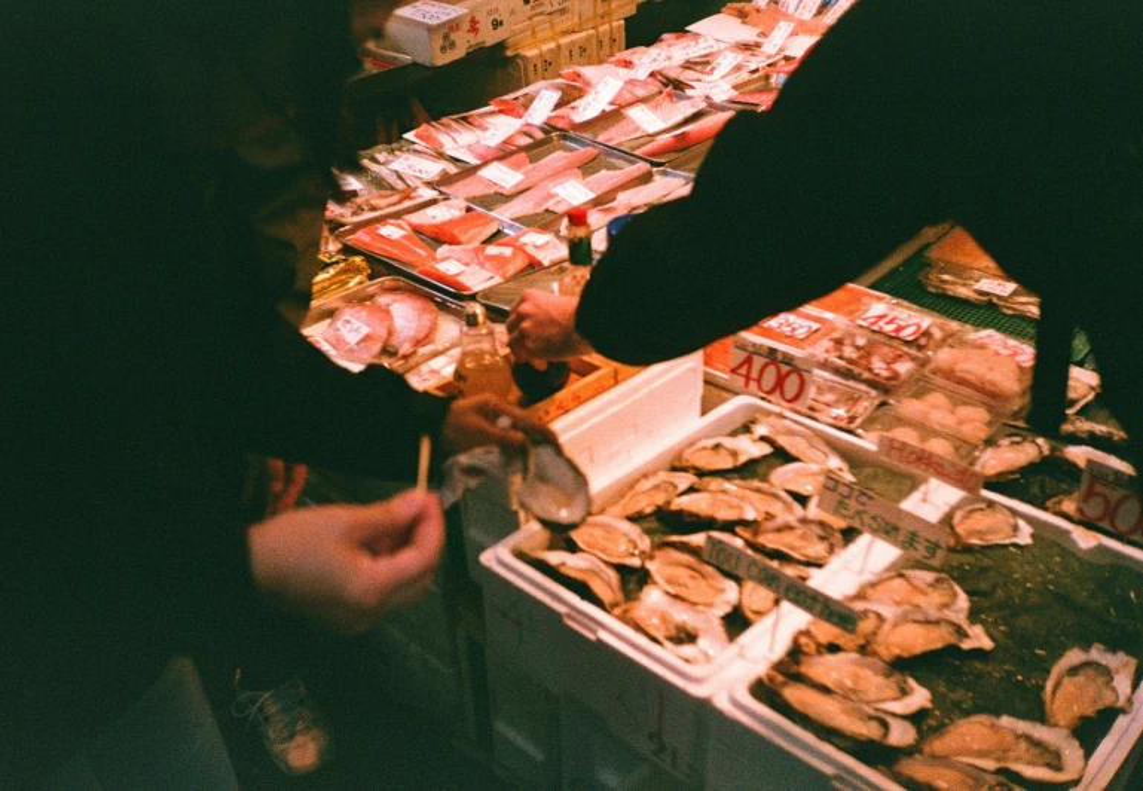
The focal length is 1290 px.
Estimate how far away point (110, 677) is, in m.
1.012
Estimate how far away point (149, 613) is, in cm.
98.1
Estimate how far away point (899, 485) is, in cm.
134.8
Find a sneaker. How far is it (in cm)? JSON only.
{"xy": [287, 726], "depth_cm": 176.7}
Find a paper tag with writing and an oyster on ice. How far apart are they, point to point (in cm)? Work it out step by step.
Paper tag with writing: at (779, 583), depth ≈ 108.5 cm
Oyster on ice: at (1011, 747), depth ≈ 107.2 cm
Offset in the image plane ≈ 23.3 cm
Depth offset = 108.5 − 107.2 = 1.3 cm
Total distance = √(offset in the image plane² + depth offset²) = √(23.3² + 1.3²) = 23.3 cm
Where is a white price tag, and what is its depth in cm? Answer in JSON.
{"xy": [883, 519], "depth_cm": 113.4}
